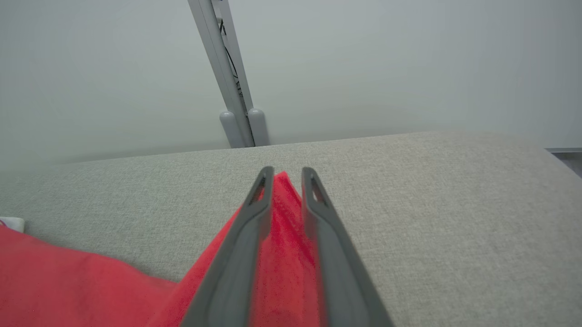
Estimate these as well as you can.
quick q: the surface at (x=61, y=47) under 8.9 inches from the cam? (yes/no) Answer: no
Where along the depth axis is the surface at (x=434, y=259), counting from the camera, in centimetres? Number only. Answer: 17.3
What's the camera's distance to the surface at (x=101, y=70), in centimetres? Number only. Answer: 46.0
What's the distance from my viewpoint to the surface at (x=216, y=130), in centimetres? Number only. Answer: 58.2
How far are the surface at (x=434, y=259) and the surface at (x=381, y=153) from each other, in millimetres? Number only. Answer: 127
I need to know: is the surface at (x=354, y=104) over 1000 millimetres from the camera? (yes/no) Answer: no
